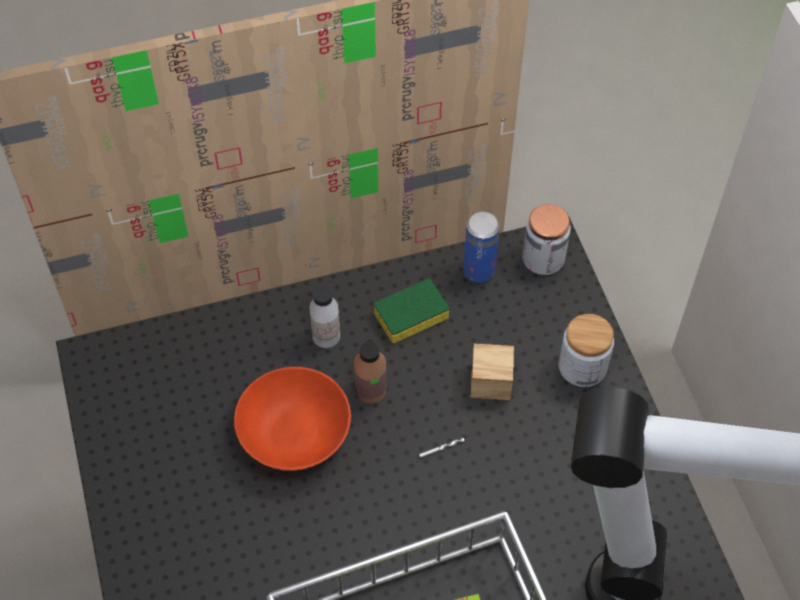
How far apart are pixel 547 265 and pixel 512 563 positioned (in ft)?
1.70

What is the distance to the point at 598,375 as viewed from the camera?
2.09 metres

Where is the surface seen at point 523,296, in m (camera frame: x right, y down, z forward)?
(0.204, -0.006, 2.207)

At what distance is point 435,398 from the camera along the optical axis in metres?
2.10

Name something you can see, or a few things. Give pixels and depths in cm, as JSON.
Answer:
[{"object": "bottle", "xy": [370, 373], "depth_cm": 202.3}, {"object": "sponge", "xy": [411, 310], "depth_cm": 215.5}]

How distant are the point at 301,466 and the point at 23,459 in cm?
95.0

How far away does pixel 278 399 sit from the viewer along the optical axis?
2085 millimetres

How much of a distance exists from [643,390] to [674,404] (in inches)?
28.18

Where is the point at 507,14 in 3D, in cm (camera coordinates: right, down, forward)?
(18.3, -48.6, 227.2)

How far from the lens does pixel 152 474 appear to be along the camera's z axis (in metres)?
2.03

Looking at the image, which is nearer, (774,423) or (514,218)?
(774,423)

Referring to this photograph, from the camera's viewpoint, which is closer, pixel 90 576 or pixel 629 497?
pixel 629 497

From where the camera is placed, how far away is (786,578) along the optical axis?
2553mm

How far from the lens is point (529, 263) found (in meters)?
2.22

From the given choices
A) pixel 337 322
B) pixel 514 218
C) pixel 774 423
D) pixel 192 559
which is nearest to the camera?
pixel 192 559

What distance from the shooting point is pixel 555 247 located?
2.16 metres

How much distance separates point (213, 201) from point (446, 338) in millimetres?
564

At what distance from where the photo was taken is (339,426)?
2046 mm
